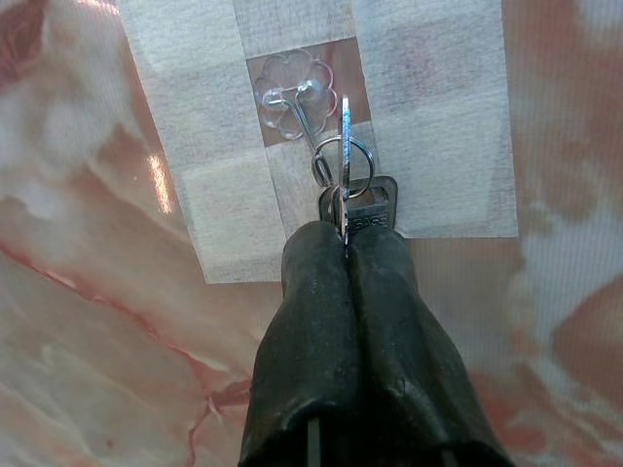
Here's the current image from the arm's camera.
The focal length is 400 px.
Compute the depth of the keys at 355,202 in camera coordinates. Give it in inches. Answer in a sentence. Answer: The keys at 355,202 is at a depth of 4.6 inches.
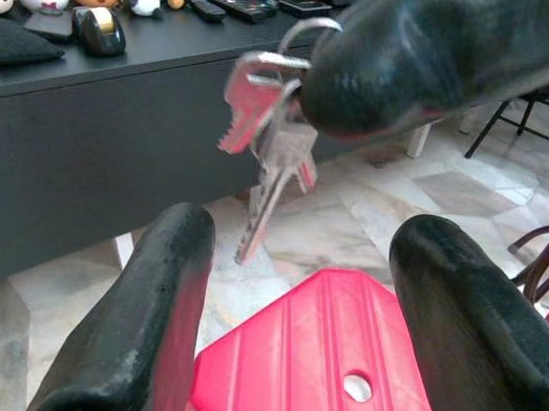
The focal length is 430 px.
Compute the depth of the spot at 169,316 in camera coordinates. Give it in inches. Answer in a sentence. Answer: The spot at 169,316 is at a depth of 2.5 inches.
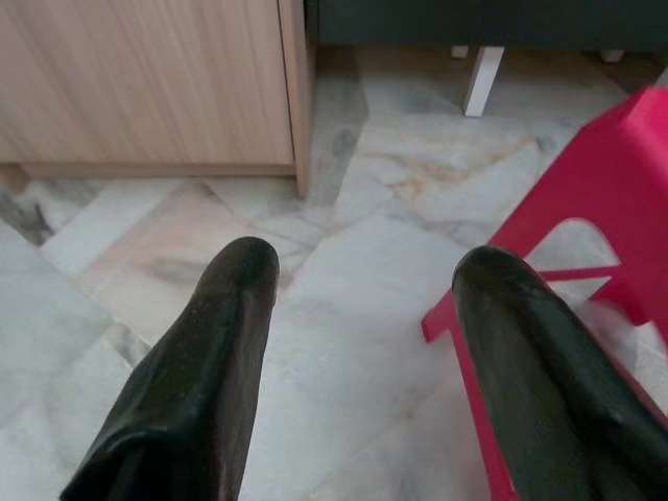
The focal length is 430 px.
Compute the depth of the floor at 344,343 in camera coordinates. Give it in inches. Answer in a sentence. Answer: The floor at 344,343 is at a depth of 25.8 inches.
